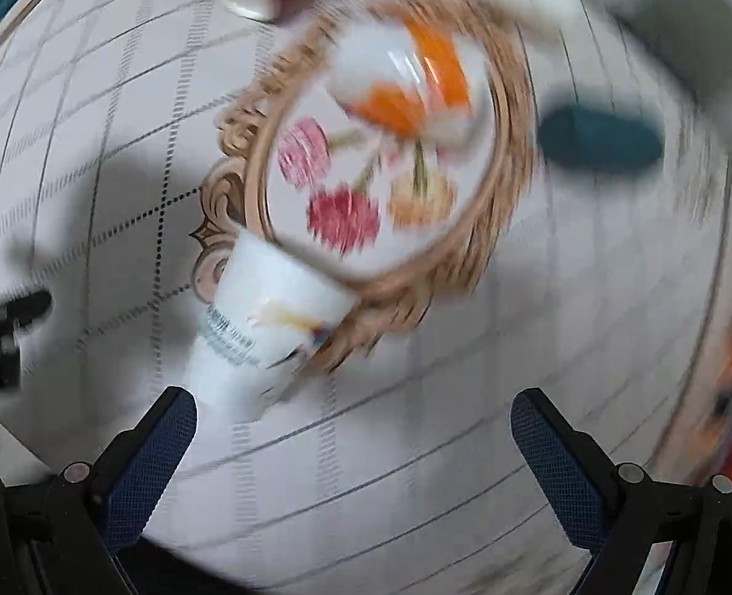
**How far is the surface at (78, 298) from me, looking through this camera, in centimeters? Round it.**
About 17 cm

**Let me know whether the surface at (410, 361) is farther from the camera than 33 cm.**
No

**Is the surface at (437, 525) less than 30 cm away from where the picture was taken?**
Yes

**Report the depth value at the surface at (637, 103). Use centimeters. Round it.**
About 25 cm

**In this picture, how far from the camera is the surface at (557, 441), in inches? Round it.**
About 3 in

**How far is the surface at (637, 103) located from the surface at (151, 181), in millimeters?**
About 393 mm

